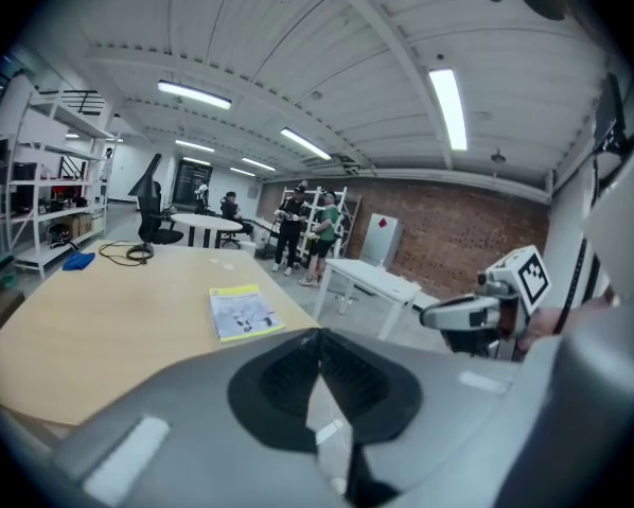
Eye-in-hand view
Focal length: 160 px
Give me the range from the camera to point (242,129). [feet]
10.2
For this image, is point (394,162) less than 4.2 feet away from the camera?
No
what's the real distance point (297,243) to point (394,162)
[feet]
9.3
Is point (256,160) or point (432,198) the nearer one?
point (432,198)
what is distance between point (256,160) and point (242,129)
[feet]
5.2
